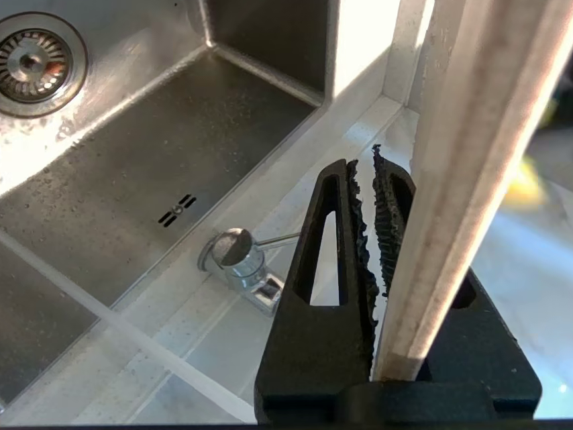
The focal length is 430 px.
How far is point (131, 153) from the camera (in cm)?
54.2
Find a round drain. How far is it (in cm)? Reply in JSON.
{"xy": [29, 62], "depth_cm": 45.4}
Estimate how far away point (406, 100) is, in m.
0.775
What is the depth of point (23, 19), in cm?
42.9
